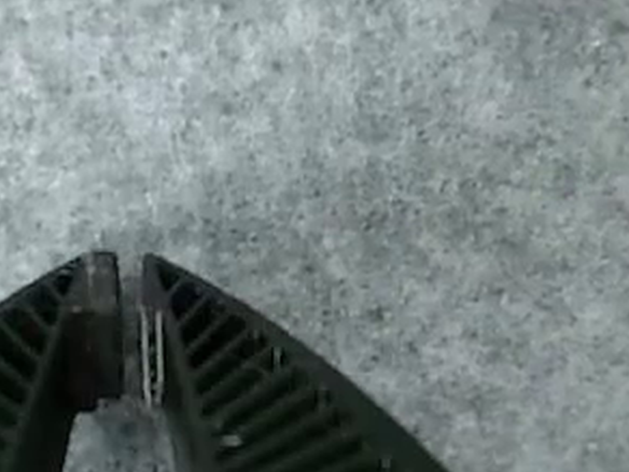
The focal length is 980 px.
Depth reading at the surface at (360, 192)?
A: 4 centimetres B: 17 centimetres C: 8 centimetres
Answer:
B
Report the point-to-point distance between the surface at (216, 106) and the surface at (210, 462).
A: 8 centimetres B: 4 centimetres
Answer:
A
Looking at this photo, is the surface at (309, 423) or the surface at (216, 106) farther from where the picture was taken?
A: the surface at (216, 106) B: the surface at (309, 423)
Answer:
A
